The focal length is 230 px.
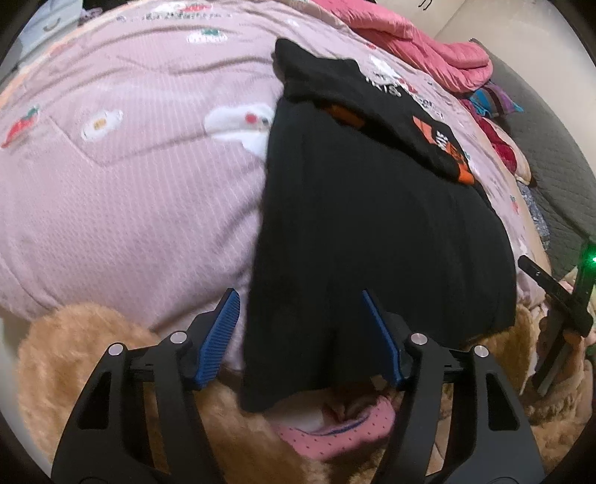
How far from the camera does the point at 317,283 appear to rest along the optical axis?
124 millimetres

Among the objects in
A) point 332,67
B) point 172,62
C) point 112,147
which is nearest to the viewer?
point 112,147

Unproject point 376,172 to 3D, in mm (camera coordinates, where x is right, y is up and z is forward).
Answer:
(69, 56, 186)

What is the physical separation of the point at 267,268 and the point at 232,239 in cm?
2.6

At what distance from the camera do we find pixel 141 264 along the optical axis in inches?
3.99

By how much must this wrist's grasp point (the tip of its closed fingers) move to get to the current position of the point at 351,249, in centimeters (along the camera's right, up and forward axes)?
(3.3, 2.7, 1.0)

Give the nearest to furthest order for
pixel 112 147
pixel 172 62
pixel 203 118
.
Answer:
pixel 112 147
pixel 203 118
pixel 172 62

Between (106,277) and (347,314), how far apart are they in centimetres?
13.9

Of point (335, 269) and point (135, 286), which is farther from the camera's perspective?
point (335, 269)

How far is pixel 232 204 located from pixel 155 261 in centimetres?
5.6

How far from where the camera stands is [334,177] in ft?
0.519

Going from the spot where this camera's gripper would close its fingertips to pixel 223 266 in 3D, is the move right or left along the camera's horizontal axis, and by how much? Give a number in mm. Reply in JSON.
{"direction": "left", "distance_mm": 39}

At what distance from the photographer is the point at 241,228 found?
128 millimetres

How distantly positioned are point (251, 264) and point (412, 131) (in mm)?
294

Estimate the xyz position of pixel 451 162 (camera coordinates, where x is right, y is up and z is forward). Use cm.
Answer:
(23.0, 11.1, 27.4)

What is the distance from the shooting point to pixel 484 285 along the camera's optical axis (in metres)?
0.197

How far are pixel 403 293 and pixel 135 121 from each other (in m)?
0.233

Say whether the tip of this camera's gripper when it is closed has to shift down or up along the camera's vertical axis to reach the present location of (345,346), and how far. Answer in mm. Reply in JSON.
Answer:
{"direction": "down", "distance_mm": 28}

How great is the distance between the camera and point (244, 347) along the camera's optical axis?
0.359ft

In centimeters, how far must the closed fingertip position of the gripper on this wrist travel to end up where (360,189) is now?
9.2

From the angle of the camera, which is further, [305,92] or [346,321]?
[305,92]

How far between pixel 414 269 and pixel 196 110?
209mm

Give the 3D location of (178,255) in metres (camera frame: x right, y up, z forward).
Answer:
(-0.062, -0.010, 0.108)

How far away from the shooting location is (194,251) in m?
0.112

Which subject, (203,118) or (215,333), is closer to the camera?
(215,333)

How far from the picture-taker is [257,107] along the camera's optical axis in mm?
171

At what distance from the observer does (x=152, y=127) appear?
0.419 feet
